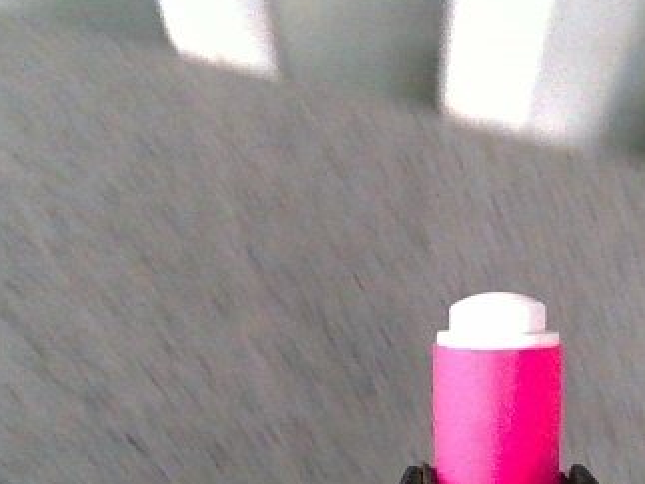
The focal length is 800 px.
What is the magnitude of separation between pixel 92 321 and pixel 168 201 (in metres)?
0.053

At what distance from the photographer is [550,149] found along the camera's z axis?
29.6cm

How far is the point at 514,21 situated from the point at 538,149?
0.047 metres

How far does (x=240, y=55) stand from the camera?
1.100ft

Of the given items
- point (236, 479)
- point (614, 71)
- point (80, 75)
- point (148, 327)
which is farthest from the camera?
point (80, 75)

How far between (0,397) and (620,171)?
224mm

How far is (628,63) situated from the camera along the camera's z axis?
1.017ft

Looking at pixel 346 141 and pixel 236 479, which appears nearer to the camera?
pixel 236 479

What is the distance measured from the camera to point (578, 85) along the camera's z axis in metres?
0.308

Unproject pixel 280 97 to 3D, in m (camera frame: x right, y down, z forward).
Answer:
(-0.015, -0.056, 0.320)

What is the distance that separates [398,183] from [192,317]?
88 mm

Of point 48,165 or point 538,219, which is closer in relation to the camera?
point 538,219

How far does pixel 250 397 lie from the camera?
24.6cm

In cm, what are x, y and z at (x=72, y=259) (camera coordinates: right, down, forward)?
(-8.4, 0.6, 28.2)

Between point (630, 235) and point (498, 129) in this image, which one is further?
point (498, 129)

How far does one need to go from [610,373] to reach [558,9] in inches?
4.83

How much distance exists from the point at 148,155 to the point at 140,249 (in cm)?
4.2

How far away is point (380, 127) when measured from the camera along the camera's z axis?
0.308 metres

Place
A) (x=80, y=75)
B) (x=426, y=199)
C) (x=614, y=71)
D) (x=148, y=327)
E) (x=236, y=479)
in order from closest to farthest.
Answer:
(x=236, y=479) < (x=148, y=327) < (x=426, y=199) < (x=614, y=71) < (x=80, y=75)

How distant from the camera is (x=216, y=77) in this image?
328 millimetres

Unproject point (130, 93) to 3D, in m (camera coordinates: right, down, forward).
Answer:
(-0.074, -0.057, 0.326)

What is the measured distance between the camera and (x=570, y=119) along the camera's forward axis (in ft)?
1.001

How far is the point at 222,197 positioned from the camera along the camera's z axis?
294 millimetres
